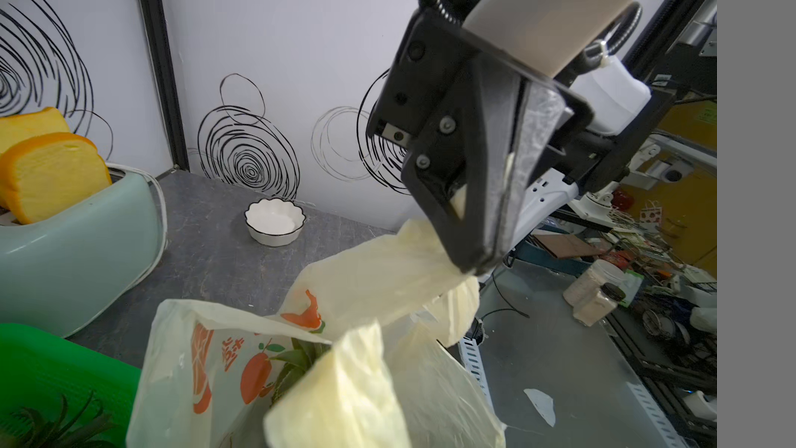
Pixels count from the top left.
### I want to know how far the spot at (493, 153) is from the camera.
Approximately 3.5 in

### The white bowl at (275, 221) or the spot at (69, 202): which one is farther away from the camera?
The white bowl at (275, 221)

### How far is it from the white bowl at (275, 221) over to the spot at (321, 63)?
Approximately 14.7 in

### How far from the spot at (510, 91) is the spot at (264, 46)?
Approximately 26.0 in

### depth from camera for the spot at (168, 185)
Approximately 26.2 in

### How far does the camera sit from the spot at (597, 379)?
Approximately 20.3 in

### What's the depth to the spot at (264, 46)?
Approximately 23.2 in

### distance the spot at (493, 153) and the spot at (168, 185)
Approximately 31.5 in

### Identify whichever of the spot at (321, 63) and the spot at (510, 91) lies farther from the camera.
The spot at (321, 63)

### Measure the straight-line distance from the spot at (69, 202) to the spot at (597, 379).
Approximately 37.7 in

